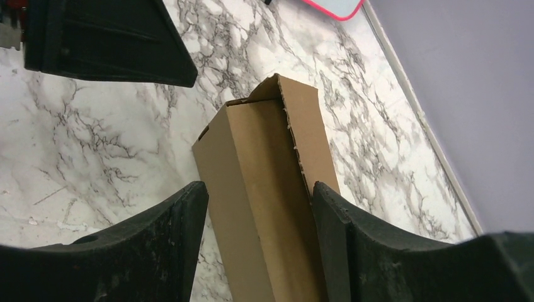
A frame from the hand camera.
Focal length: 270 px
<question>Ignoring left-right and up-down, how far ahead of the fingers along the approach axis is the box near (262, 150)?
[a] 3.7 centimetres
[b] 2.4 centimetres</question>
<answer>[a] 3.7 centimetres</answer>
